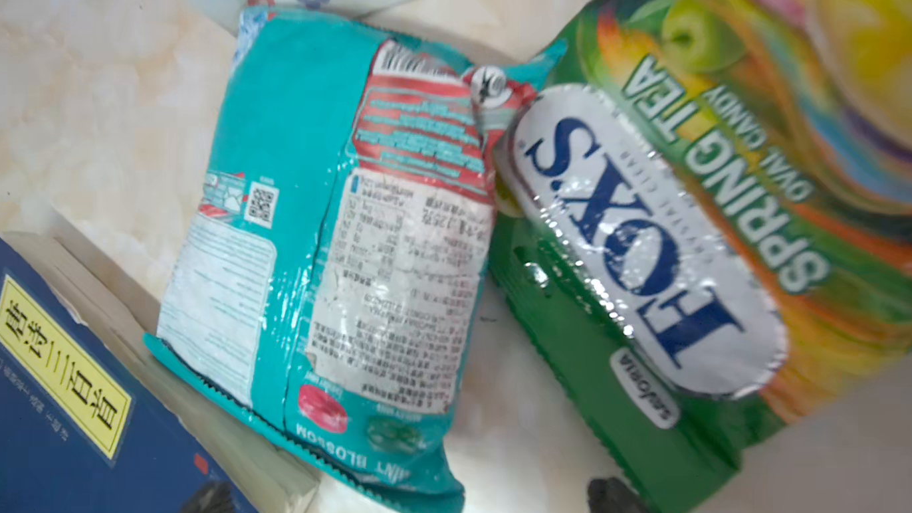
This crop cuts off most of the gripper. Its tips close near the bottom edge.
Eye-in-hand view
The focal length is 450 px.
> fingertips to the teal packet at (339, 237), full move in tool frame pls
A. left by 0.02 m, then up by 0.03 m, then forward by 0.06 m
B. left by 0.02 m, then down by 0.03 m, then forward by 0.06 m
A.
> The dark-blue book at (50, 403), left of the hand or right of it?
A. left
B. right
A.
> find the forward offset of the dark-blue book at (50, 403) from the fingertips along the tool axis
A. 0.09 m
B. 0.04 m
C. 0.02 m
A.
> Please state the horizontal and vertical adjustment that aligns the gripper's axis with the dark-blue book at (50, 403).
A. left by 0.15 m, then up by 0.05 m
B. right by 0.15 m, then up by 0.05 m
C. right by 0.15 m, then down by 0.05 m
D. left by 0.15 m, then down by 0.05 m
D.
